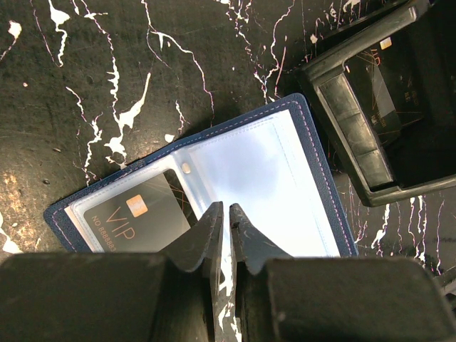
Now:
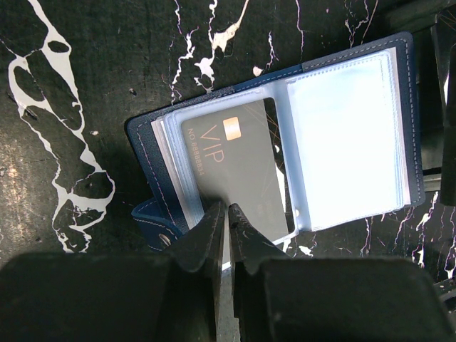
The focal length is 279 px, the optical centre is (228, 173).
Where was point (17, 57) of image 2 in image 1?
out of view
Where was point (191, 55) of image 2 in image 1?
[99, 138]
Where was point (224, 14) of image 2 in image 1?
[127, 95]
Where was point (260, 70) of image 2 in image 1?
[172, 136]
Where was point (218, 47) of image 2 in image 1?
[125, 125]
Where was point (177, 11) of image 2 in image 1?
[78, 103]
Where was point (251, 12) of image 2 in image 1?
[154, 87]
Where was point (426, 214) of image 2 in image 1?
[380, 231]
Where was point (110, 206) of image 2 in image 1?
hidden
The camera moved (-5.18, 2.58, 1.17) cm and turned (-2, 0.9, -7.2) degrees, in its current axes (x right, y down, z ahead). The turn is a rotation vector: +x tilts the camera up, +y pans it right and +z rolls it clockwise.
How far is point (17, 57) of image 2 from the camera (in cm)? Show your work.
In image 1: out of view, so can't triangulate
Depth by eye ~ 11.0 cm
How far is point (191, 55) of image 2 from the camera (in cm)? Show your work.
In image 1: (99, 138)
Lens distortion: small
Corrected for the turn = (99, 138) rotated by (2, -0.9, 7.2) degrees = (99, 111)
Disparity in x = 99 - 191 = -92 px
Pixels from centre = 99 - 228 = -129 px
Depth = (focal length * move right - pixels from centre * move ahead) / disparity = (279 * (-5.18) - (-129) * 1.17) / (-92) = (-1445.22 - (-150.93)) / (-92) = -1294.29 / (-92) = 14.1 cm
